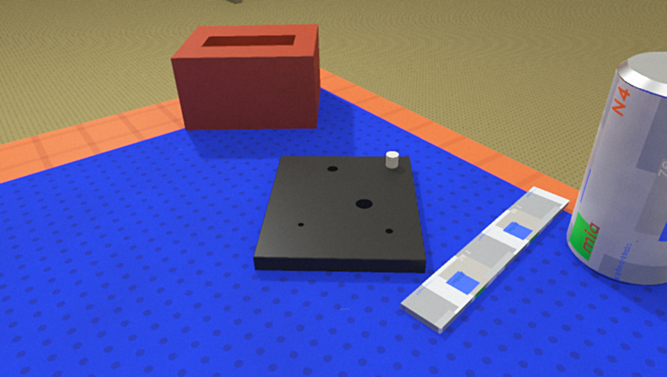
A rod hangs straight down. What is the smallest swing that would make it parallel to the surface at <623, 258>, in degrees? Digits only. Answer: 0
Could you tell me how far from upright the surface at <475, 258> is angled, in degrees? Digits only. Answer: 90
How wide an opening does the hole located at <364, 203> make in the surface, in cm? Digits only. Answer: 1.2
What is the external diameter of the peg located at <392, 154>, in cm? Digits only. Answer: 0.9
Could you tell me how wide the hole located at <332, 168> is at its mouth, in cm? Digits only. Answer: 0.9
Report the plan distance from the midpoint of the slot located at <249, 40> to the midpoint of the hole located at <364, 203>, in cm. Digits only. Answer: 21.3
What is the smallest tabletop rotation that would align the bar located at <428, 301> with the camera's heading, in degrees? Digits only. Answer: 45
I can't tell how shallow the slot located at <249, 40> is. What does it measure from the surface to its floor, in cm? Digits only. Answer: 0.9
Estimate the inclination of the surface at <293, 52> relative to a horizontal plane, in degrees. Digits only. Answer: 1
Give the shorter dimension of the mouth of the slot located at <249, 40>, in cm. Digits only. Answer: 3.3
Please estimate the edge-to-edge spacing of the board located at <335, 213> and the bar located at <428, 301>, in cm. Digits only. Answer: 0.7
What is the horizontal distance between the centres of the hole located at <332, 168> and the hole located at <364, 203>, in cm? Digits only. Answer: 5.3
